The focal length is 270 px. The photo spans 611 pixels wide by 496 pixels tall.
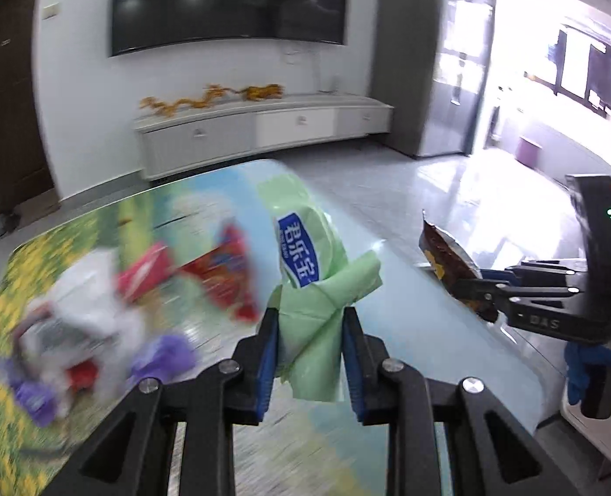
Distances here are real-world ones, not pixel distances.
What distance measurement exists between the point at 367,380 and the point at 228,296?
197 mm

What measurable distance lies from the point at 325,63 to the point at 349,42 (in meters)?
0.295

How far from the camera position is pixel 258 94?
4.642 feet

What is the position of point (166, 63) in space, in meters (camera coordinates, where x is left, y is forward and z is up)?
(0.783, 1.088, 1.023)

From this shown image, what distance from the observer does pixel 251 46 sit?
1.301 m

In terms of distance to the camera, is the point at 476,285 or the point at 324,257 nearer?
the point at 324,257

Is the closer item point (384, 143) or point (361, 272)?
point (361, 272)

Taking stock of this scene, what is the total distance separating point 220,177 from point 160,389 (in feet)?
1.452

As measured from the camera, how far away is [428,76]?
4.975 feet

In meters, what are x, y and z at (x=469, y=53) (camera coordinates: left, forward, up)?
(-1.391, 1.520, 1.659)

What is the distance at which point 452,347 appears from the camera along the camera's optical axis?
0.221 m

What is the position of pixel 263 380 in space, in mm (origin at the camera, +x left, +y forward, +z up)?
(13, 76, -41)

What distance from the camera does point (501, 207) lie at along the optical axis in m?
1.503

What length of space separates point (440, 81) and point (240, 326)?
2145 mm

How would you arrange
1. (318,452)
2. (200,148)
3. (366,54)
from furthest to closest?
(366,54) > (200,148) > (318,452)

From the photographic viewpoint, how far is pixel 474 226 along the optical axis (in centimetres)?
128.0

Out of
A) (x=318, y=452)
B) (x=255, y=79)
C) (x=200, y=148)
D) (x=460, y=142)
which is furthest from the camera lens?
(x=460, y=142)

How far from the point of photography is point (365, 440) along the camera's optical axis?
0.159 meters

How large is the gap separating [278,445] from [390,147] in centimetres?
229.3

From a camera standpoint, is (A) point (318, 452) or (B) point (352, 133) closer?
(A) point (318, 452)

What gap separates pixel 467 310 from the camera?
25.6 centimetres

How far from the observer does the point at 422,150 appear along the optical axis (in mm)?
1900

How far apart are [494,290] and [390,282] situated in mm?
133
